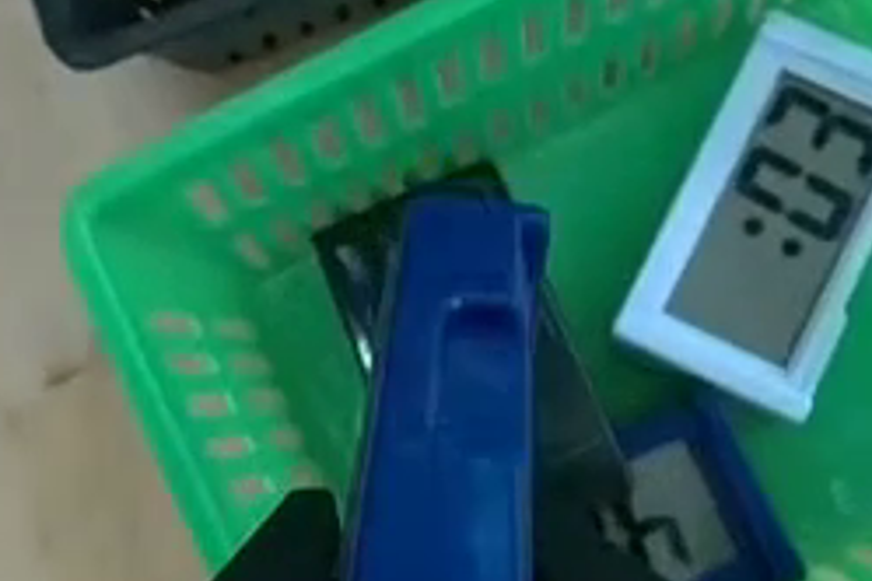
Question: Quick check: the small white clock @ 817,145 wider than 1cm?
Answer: Yes.

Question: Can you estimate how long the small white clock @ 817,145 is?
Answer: Approximately 6cm.

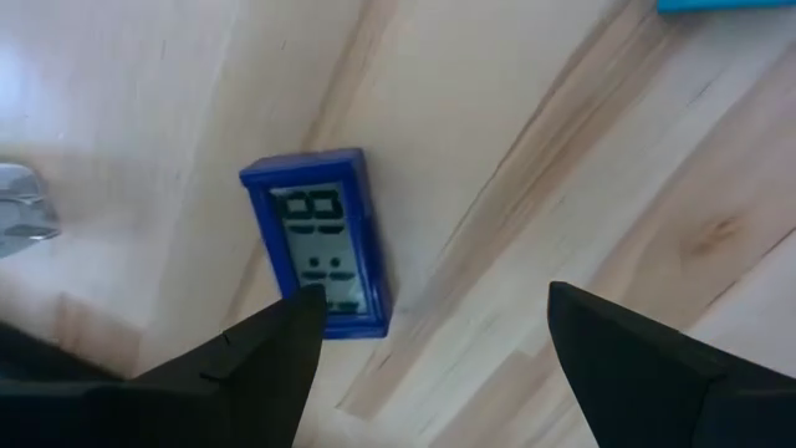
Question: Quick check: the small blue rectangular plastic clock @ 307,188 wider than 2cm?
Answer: Yes.

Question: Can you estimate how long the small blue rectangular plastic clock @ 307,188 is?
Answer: Approximately 6cm.

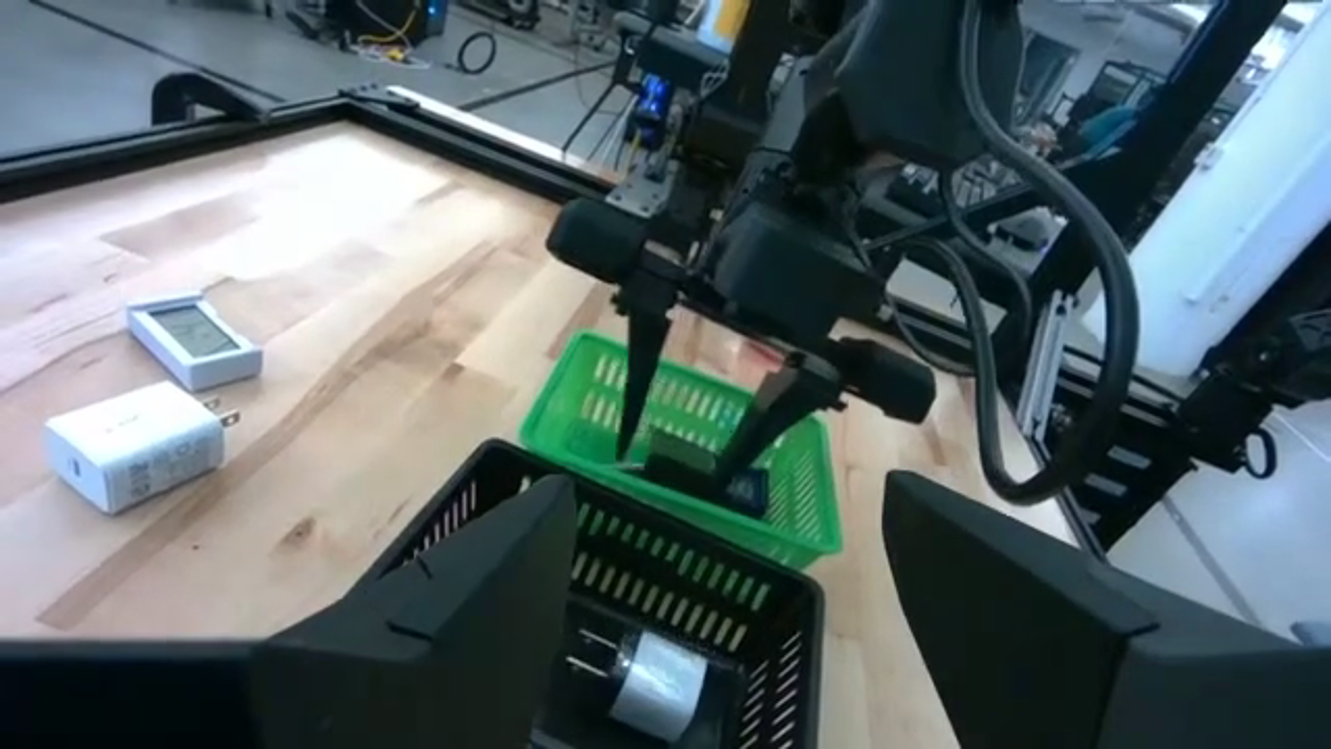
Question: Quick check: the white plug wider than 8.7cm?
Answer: No.

